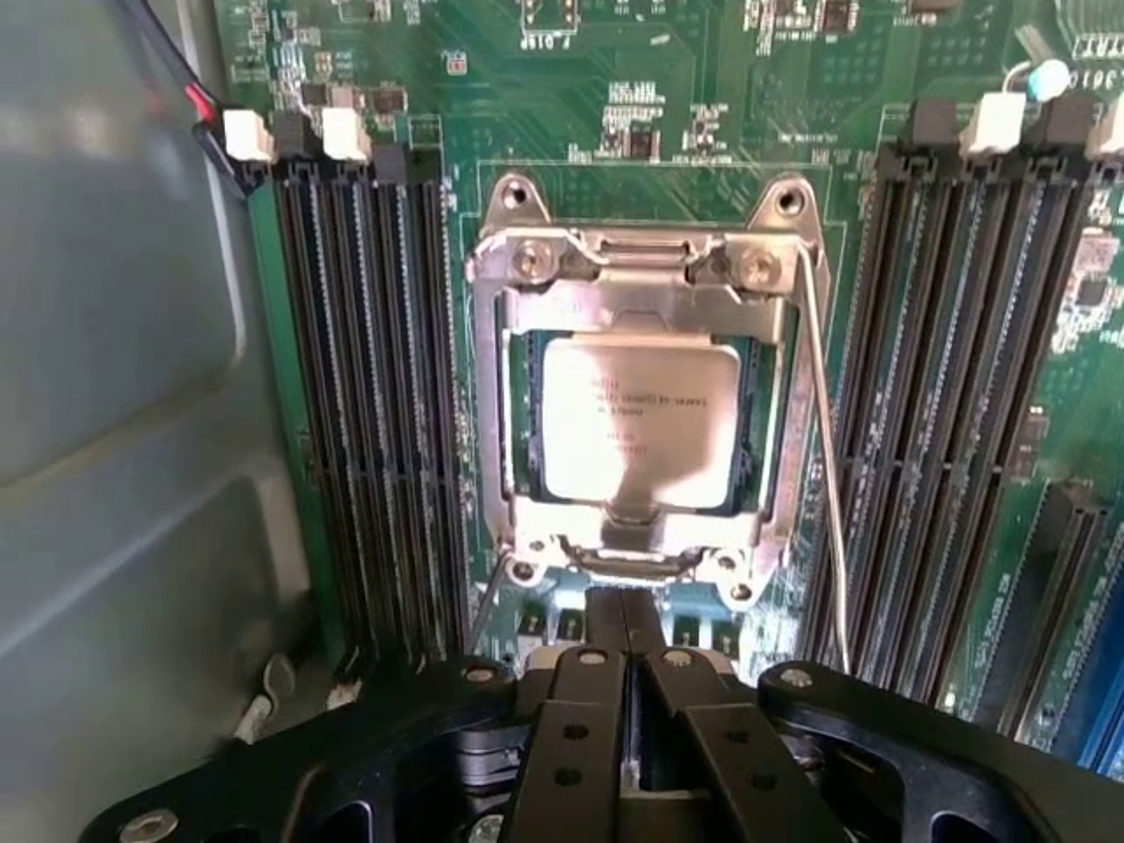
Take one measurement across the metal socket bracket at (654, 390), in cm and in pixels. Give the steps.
Real span: about 7.6 cm
Endpoints: (476, 388), (812, 393)
Span in pixels = sqrt((812 - 476)^2 + (393 - 388)^2) = 336 px
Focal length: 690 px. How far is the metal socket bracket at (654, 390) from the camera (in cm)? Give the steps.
Distance from the camera = focal length * real span / span in pixels = 690 * 7.6 / 336 = 15.6 cm
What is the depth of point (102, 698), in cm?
13.1
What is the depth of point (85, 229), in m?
0.12
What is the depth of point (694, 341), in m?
0.15
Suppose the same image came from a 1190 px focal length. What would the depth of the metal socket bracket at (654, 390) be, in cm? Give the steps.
Distance from the camera = focal length * real span / span in pixels = 1190 * 7.6 / 336 = 26.9 cm
